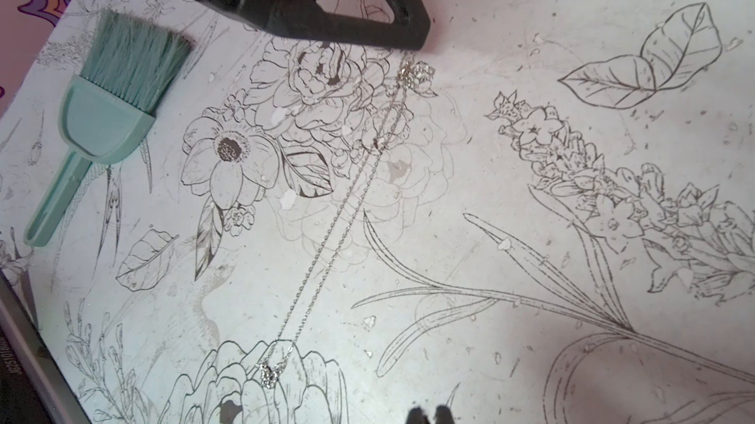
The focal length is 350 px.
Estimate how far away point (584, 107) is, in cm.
16.1
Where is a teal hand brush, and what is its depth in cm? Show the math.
Position in the image: (104, 106)
Opposite edges: (43, 245), (150, 24)
Span in the image = sqrt((150 - 43)**2 + (245 - 24)**2) = 246 px
True span ~ 18.9 cm
Distance from the camera = focal length * true span / span in the image = 350 * 18.9 / 246 = 26.9 cm
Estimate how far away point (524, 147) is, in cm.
16.6
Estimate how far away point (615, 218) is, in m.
0.146
